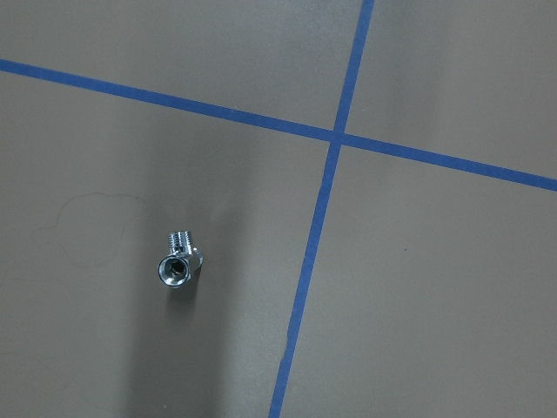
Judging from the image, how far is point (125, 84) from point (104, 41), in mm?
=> 42 millimetres
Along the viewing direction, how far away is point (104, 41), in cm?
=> Around 35.3 centimetres.
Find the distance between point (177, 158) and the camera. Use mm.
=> The depth is 358 millimetres.
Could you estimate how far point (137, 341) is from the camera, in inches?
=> I'd say 14.4 inches.
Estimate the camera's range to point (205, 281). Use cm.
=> It's 36.3 centimetres away.
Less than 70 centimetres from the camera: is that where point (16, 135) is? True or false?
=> True
